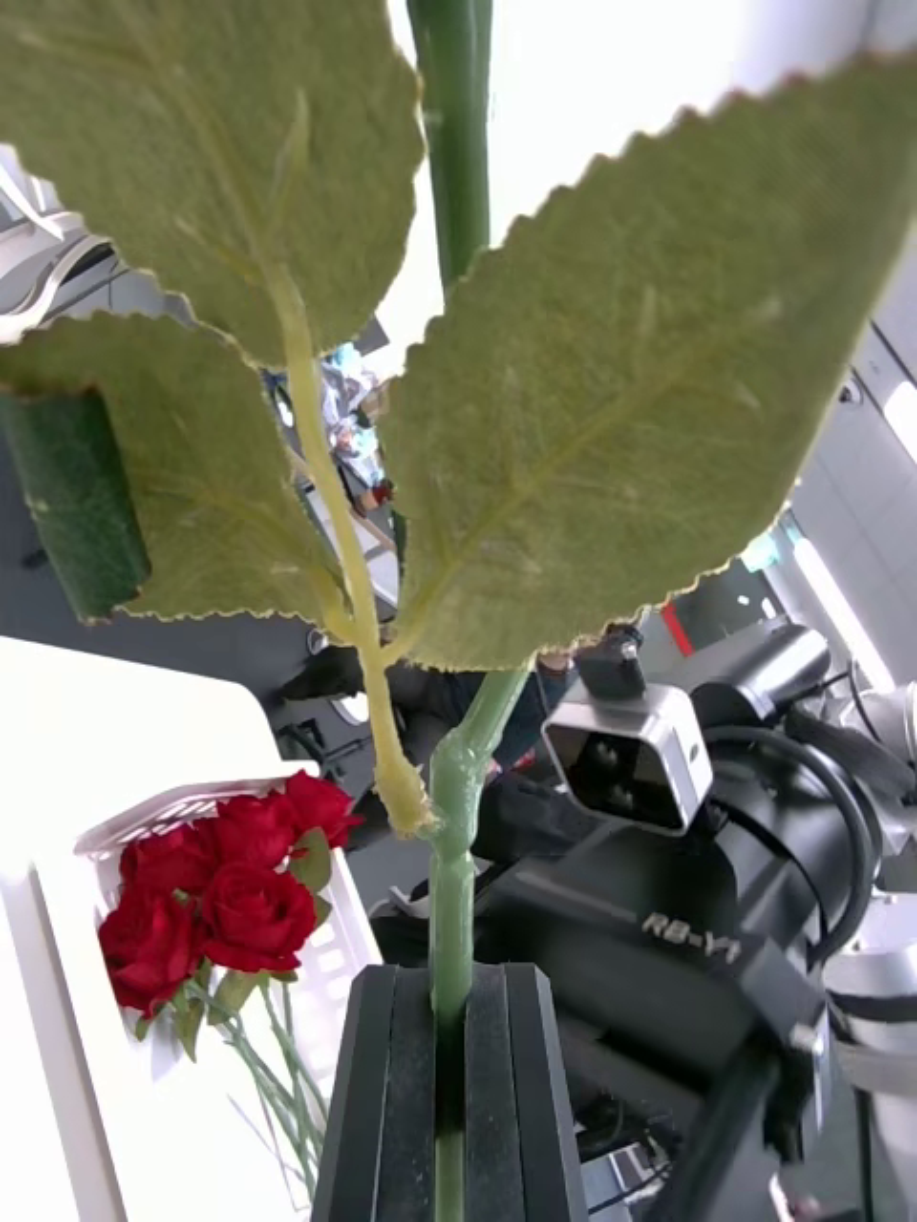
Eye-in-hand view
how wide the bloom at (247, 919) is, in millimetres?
That'd be about 77 mm.
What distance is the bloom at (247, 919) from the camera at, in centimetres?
It's about 51.7 cm away.
